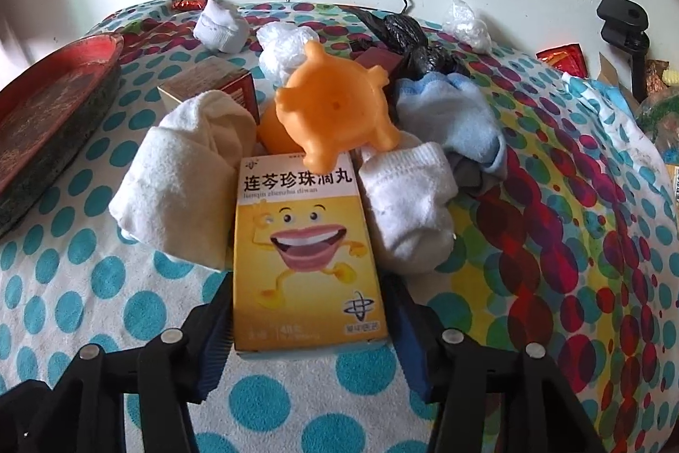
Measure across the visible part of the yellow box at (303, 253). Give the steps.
Physical size ≈ 4.9 cm
Opposite edges: (234, 258), (371, 250)
Size in pixels = √((371 - 234)² + (258 - 250)²) = 137 px
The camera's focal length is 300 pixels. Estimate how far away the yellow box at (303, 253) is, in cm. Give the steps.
Distance = focal length · physical size / size in pixels = 300 · 4.9 / 137 = 10.7 cm
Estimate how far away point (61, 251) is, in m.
0.14
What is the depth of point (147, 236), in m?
0.11
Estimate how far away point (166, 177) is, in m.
0.11
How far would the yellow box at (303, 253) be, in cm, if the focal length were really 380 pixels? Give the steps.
Distance = focal length · physical size / size in pixels = 380 · 4.9 / 137 = 13.6 cm
